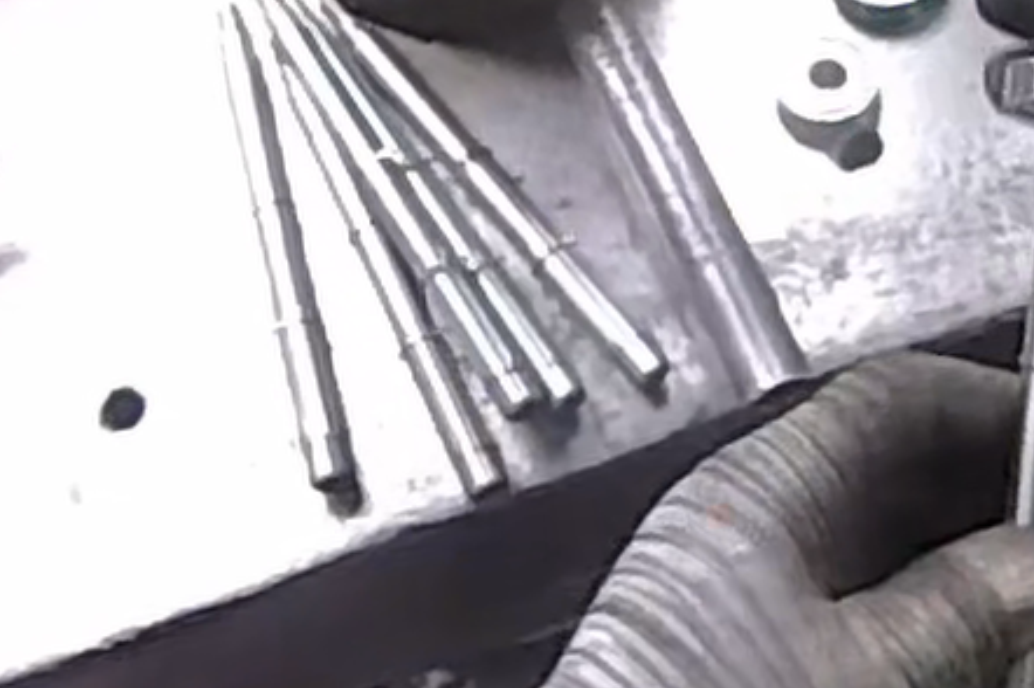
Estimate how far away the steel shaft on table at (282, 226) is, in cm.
50.5
